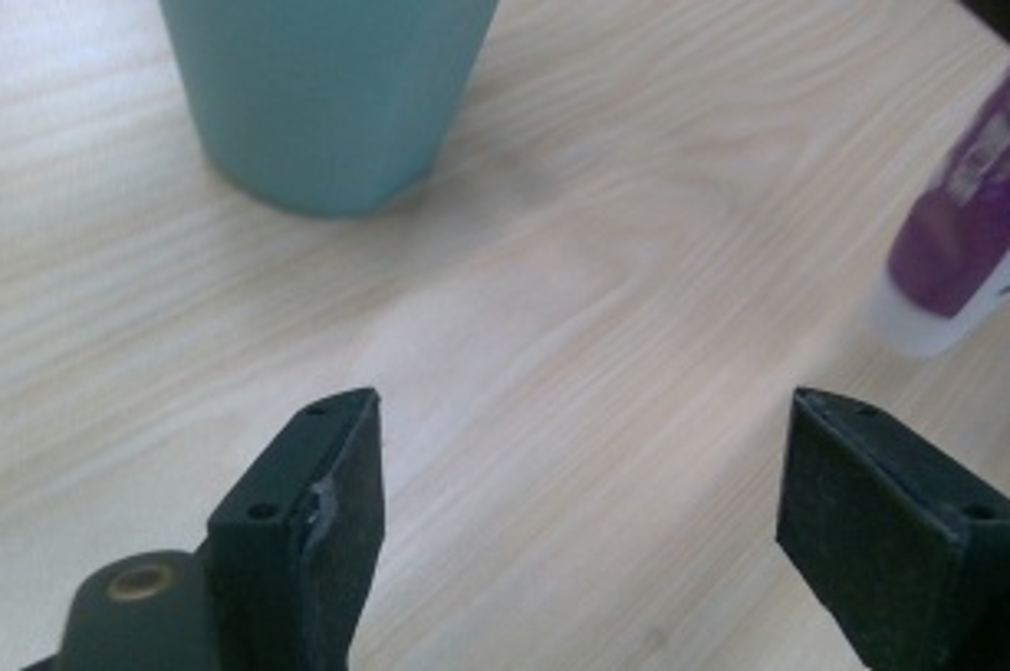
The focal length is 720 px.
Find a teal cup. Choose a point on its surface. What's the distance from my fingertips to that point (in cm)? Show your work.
Where the fingertips would meet: at (574, 442), depth ≈ 11.4 cm
Teal cup: at (327, 80), depth ≈ 15.8 cm
Ahead = object depth - fingertip depth = 15.8 - 11.4 = 4.4 cm
Right of the fingertips ≈ -5.1 cm
Down from the fingertips ≈ -7.7 cm
Total distance = √(ahead² + right² + down²) = √(4.4² + (-5.1)² + (-7.7)²) = 10.2 cm
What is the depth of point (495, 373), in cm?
20.1
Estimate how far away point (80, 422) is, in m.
0.164
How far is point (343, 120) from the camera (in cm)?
17.0
